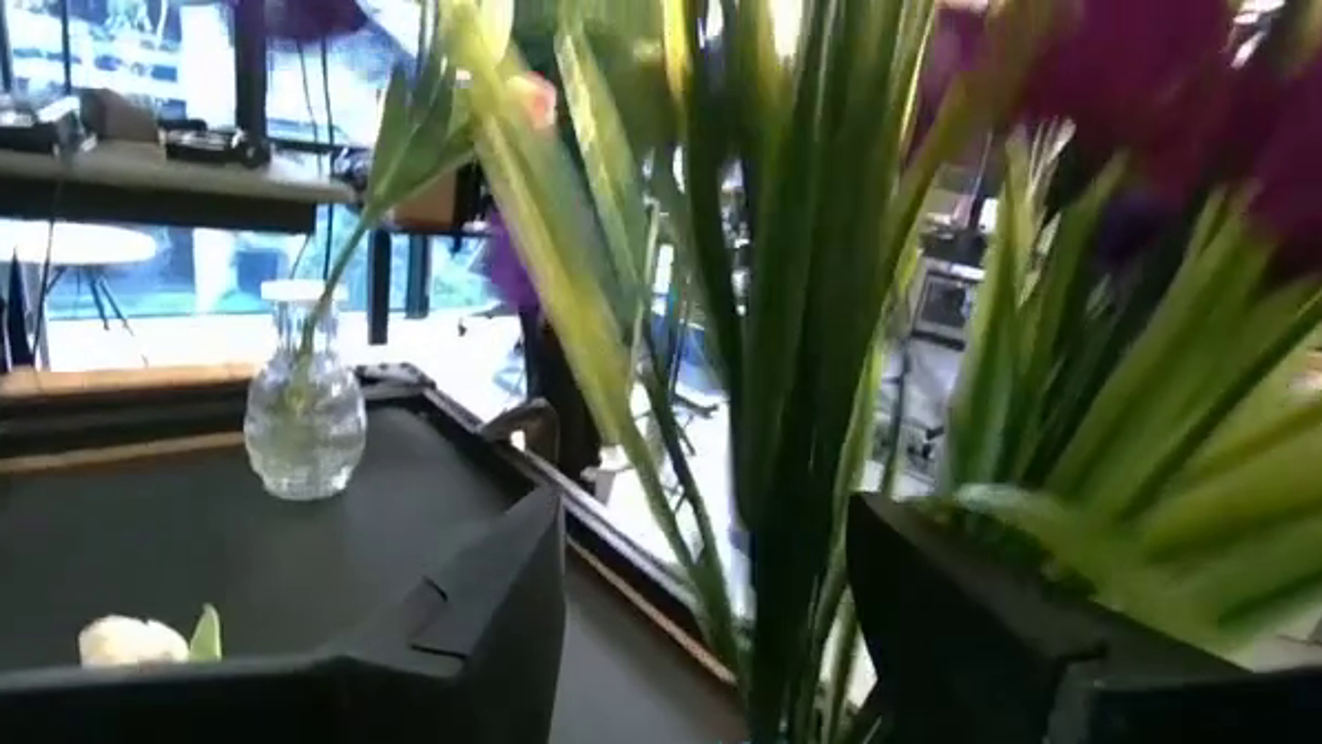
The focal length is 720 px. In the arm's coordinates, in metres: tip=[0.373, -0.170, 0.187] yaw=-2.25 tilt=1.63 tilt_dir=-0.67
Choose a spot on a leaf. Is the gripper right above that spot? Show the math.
Leaf: at (1050, 532)
Where the gripper would land: below the picture
Gap right in the picture ≈ 0.037 m
Gap up in the picture ≈ -0.017 m (as if seen from straight overhead; perspective puts the point's pixel above the landing spot)
Picture right, in the arm's axes = (cos(yaw), sin(yaw)) = (cos(-2.25), sin(-2.25)) = (-0.628, -0.778)
Picture up, in the arm's axes = (-sin(yaw), cos(yaw)) = (0.778, -0.628)
Move = gap right * picture right + gap up * picture up = 0.037 * (-0.628, -0.778) + (-0.017) * (0.778, -0.628) = (-0.036, -0.018) m
New position = tip + move = (0.373, -0.170) + (-0.036, -0.018) = (0.337, -0.188) m
Length of the move = sqrt((-0.036)^2 + (-0.018)^2) = 0.040 m
Lined up (within 0.02 m)? 0.040 >= 0.02, so no
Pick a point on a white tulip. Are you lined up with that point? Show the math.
White tulip: at (131, 643)
Where the gripper would land: below the picture
Gap right in the picture ≈ -0.215 m
Gap up in the picture ≈ 0.164 m
Picture right, in the arm's axes = (cos(yaw), sin(yaw)) = (cos(-2.25), sin(-2.25)) = (-0.628, -0.778)
Picture up, in the arm's axes = (-sin(yaw), cos(yaw)) = (0.778, -0.628)
Move = gap right * picture right + gap up * picture up = -0.215 * (-0.628, -0.778) + 0.164 * (0.778, -0.628) = (0.263, 0.064) m
New position = tip + move = (0.373, -0.170) + (0.263, 0.064) = (0.636, -0.106) m
Length of the move = sqrt(0.263^2 + 0.064^2) = 0.271 m
Lined up (within 0.02 m)? 0.271 >= 0.02, so no
